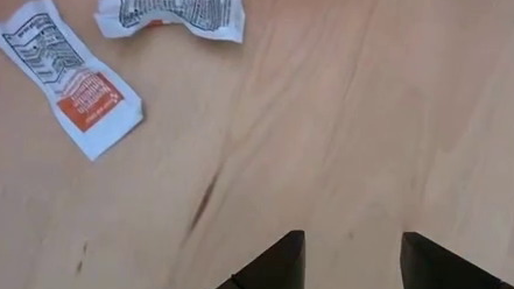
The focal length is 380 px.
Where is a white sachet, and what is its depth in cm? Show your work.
Pixel: (94, 101)
Opposite edges: (16, 11), (121, 136)
Size in the image = √((121 − 16)² + (136 − 11)²) = 163 px
Physical size ≈ 6.2 cm
Depth = focal length × physical size / size in the image = 380 × 6.2 / 163 = 14.5 cm
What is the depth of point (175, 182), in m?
0.151
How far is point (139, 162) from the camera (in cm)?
14.9
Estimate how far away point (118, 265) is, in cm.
14.6
